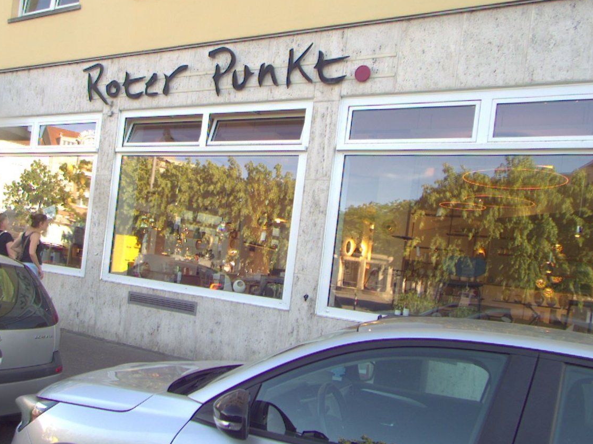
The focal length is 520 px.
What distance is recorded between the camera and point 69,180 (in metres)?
14.8

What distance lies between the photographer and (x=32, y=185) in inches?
421

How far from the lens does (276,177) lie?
11901 mm

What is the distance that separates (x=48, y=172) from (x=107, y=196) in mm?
4041

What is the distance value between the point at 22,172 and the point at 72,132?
5.83ft

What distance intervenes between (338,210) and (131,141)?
3.77 meters

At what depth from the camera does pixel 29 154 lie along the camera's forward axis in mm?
8833

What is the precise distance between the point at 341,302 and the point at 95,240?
395cm

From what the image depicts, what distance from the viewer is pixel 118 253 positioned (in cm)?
815

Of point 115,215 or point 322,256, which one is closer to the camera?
point 322,256

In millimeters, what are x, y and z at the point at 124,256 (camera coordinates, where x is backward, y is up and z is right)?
(-8287, -539, -2828)

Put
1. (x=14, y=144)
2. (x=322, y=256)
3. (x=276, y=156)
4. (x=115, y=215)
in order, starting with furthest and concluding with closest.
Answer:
(x=14, y=144), (x=115, y=215), (x=276, y=156), (x=322, y=256)

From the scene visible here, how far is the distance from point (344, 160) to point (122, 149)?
357 centimetres

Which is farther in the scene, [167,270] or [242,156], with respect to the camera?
[167,270]

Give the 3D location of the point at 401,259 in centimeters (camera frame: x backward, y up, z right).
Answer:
(-1159, -80, 221)

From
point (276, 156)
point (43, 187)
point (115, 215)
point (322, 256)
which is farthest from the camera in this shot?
point (43, 187)

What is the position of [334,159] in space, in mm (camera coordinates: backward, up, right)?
(-6629, 729, 444)

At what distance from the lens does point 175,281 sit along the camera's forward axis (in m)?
9.04

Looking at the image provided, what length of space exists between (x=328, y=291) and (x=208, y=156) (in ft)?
8.37

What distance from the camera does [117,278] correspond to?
777 cm

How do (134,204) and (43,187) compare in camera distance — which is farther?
(43,187)

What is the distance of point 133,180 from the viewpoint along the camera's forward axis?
331 inches

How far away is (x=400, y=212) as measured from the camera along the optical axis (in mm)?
11723
